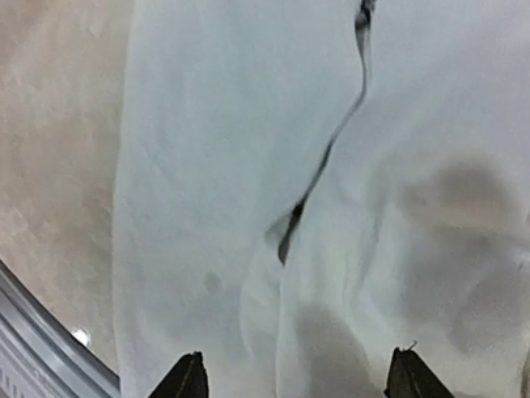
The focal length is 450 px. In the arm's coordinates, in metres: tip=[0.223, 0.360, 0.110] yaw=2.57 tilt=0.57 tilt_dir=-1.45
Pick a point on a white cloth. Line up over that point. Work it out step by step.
White cloth: pixel (416, 248)
Going straight down, the gripper lands at: (380, 267)
Offset right in the picture ≈ 0.014 m
Offset up in the picture ≈ 0.008 m
Picture right, in the arm's axes = (cos(yaw), sin(yaw)) = (cos(2.57), sin(2.57)) = (-0.841, 0.541)
Picture up, in the arm's axes = (-sin(yaw), cos(yaw)) = (-0.541, -0.841)
Move = offset right × picture right + offset up × picture up = 0.014 × (-0.841, 0.541) + 0.008 × (-0.541, -0.841) = (-0.016, 0.001) m
Target = tip + move = (0.223, 0.360) + (-0.016, 0.001) = (0.207, 0.361) m
Distance to move = √((-0.016)² + 0.001²) = 0.016 m
Lined up before moving (within 0.02 m)? 0.016 < 0.02, so yes
